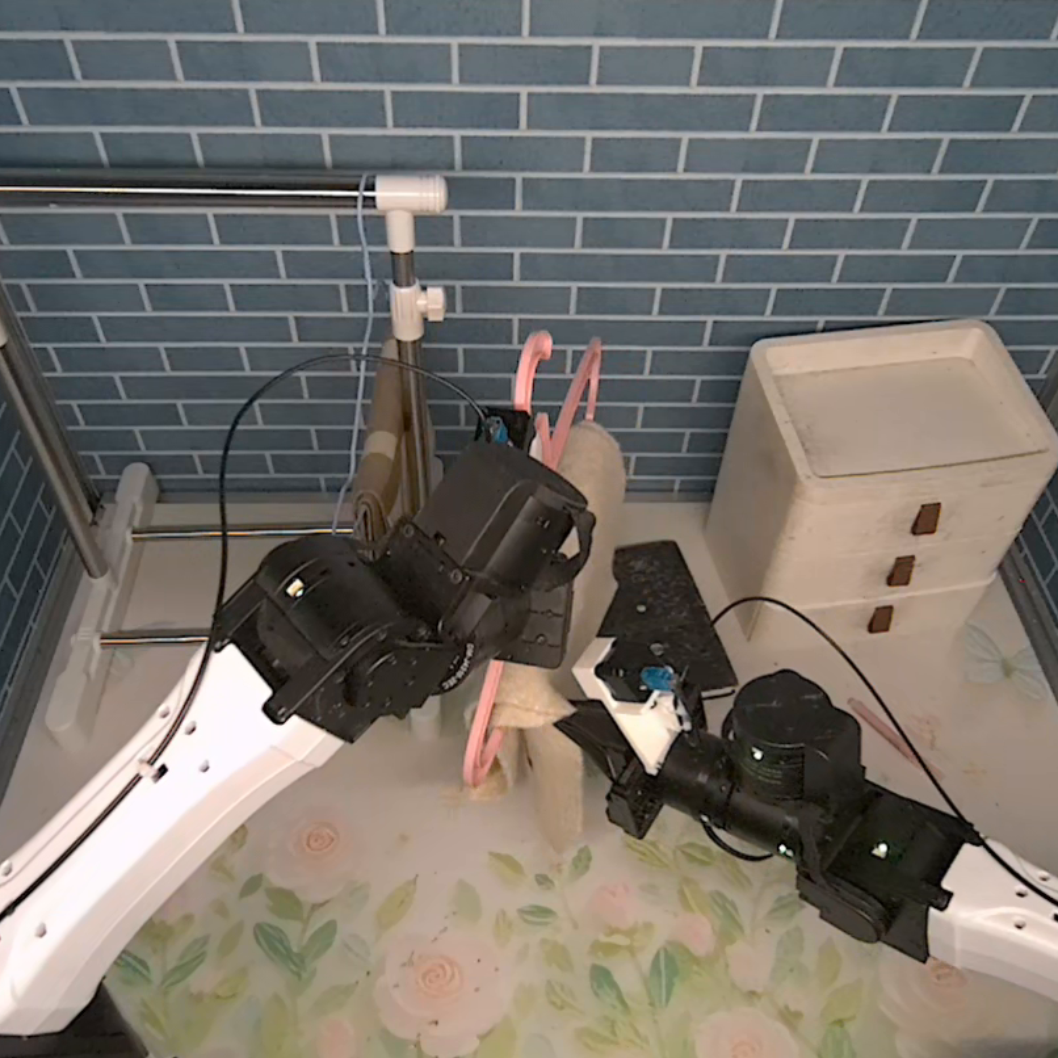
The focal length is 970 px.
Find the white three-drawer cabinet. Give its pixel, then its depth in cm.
(872, 485), 90.9 cm
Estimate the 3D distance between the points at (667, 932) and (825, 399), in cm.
55.6
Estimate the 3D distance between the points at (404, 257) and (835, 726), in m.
0.502
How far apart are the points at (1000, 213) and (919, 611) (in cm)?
41.5
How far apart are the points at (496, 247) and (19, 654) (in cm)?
71.8
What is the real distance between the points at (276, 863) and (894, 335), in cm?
82.8
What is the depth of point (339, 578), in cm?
42.2
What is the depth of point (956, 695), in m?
1.053
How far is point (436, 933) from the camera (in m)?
0.882
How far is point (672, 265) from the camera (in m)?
1.018
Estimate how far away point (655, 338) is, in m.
1.087
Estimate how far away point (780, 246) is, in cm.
100.0
